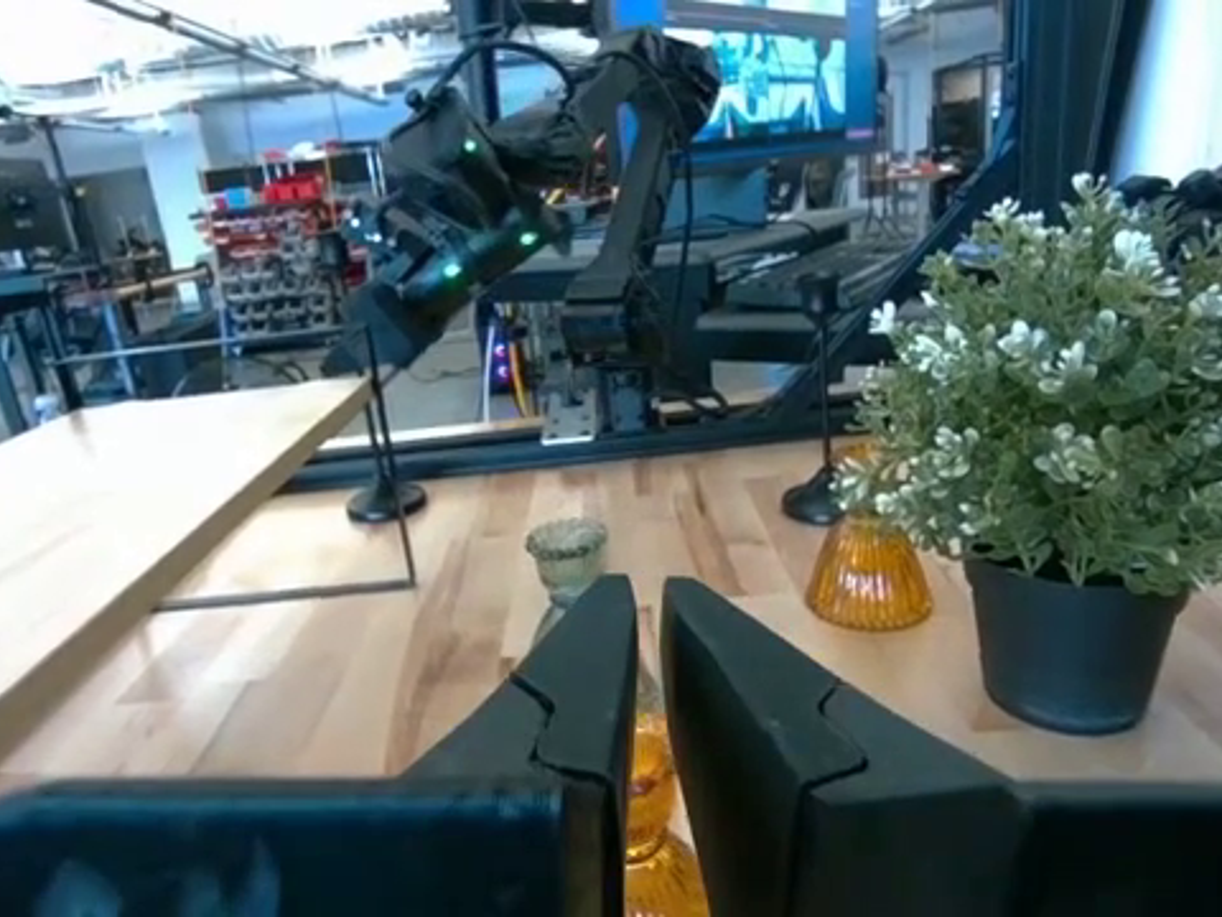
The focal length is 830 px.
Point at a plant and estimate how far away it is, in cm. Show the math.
Pixel: (1116, 416)
Endpoints: (1093, 578), (1166, 209)
Span in pixels = sqrt((1166 - 1093)**2 + (578 - 209)**2) = 376 px
True span ~ 13.7 cm
Depth = focal length * true span / span in pixels = 830 * 13.7 / 376 = 30.2 cm
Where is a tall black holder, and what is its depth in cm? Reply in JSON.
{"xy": [810, 505], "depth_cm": 62.7}
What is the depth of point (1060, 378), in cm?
26.4
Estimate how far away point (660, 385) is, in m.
0.82
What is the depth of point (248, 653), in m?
0.52
